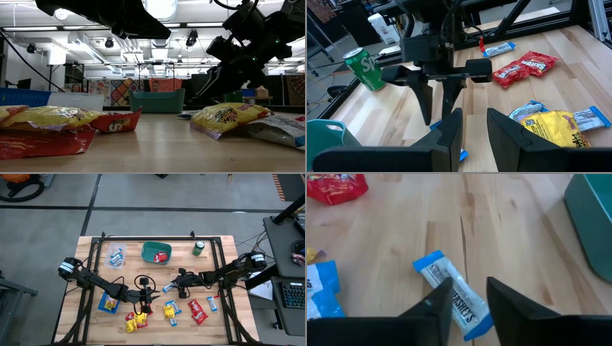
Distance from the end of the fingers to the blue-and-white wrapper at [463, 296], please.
0.6 inches
